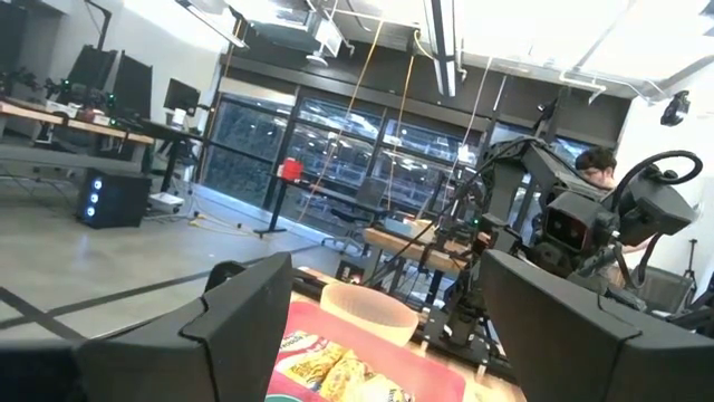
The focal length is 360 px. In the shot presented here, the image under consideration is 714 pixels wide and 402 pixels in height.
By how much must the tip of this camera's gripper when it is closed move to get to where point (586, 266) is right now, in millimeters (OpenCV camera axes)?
(223, 44, 259)

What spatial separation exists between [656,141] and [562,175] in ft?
11.453

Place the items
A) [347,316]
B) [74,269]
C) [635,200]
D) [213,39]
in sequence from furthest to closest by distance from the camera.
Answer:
[213,39] → [74,269] → [347,316] → [635,200]

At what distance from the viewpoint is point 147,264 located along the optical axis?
2.742 meters

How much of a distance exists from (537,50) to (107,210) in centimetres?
412.0

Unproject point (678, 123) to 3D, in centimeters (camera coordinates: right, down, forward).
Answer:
(260.2, -66.0, 290.9)

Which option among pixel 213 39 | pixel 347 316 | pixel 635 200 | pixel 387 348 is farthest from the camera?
pixel 213 39

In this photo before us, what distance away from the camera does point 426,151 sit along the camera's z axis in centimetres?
406.9

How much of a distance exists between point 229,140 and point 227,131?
0.414 ft

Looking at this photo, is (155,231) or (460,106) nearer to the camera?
(155,231)

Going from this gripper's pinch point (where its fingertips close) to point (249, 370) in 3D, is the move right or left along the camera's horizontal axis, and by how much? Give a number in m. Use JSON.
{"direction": "left", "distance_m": 0.033}

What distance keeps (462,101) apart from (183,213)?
11.540 ft

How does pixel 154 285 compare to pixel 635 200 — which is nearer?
pixel 635 200

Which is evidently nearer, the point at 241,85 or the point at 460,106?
the point at 460,106

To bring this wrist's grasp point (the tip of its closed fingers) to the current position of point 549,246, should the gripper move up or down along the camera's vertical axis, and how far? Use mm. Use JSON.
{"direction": "down", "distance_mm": 26}

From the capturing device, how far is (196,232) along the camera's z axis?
12.945 ft

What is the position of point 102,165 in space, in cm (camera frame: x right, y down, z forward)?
(-236.1, -35.5, 328.7)

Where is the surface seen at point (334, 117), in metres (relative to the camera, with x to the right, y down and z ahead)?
(-0.310, -1.069, 4.462)

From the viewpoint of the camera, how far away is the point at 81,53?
134.25 inches

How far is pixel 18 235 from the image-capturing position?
2541mm

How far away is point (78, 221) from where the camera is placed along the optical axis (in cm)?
314.9

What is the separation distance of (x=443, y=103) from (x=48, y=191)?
3966 mm

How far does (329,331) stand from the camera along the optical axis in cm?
50.7

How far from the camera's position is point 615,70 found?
10.346ft

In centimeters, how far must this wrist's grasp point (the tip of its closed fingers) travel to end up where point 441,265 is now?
175.7

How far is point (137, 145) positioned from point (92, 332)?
8.137 ft

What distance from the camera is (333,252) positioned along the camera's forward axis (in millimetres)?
4760
